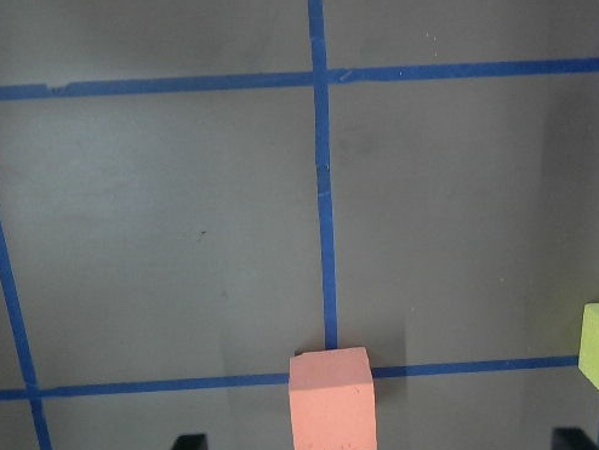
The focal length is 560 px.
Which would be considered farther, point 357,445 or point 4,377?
point 4,377

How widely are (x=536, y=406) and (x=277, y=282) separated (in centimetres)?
24.8

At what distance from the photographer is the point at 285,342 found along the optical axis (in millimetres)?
455

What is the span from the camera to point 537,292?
43.9cm

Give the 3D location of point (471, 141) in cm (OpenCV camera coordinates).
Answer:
(12.6, -6.1, 40.9)

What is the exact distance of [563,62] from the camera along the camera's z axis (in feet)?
1.289

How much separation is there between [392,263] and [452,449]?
18.2cm

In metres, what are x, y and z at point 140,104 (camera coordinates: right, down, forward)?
(-0.112, -0.084, 0.407)

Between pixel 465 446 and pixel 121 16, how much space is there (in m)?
0.434

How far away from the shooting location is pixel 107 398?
47.0 centimetres

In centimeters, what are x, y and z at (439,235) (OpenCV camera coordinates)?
(10.8, 0.8, 42.8)

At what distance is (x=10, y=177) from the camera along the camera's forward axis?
42.3 cm

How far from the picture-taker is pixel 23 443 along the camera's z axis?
0.483 meters

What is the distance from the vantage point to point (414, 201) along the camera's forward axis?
422mm

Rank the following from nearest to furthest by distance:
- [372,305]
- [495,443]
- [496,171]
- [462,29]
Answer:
[462,29] < [496,171] < [372,305] < [495,443]

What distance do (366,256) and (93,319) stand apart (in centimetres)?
21.9

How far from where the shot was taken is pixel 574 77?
15.57 inches

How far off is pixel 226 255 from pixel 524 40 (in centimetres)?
26.6

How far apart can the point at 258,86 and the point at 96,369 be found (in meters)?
0.260

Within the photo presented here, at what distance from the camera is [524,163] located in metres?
0.412

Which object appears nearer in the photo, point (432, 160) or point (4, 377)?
point (432, 160)

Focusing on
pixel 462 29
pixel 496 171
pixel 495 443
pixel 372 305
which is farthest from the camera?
pixel 495 443

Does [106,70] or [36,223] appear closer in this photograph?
[106,70]
